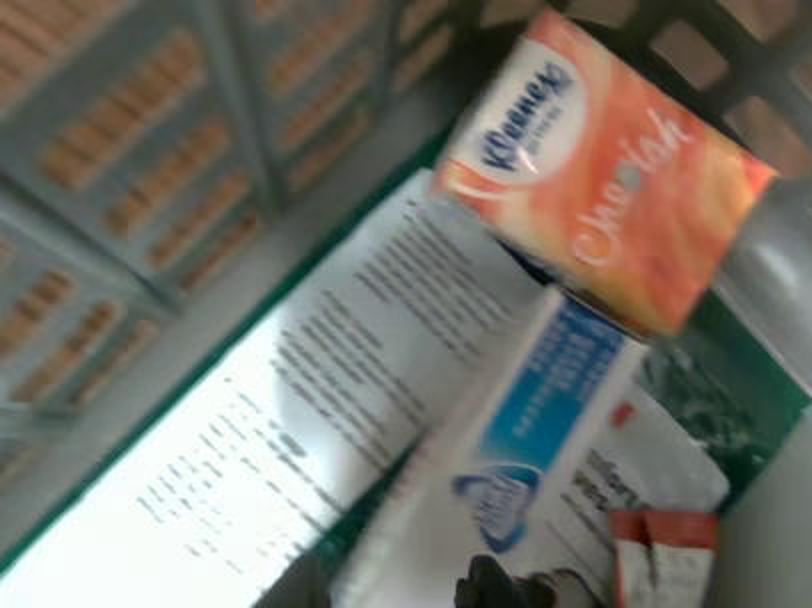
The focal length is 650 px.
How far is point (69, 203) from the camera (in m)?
0.09
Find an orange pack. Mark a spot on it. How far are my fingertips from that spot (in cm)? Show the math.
Where the fingertips would meet: pixel (381, 590), depth ≈ 9.5 cm
Orange pack: pixel (605, 179), depth ≈ 16.0 cm
Ahead = object depth - fingertip depth = 16.0 - 9.5 = 6.5 cm
Right of the fingertips ≈ 5.4 cm
Down from the fingertips ≈ -7.9 cm
Straight-line distance = √(ahead² + right² + down²) = √(6.5² + 5.4² + (-7.9)²) = 11.6 cm
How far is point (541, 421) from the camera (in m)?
0.12
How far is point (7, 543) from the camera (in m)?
0.16
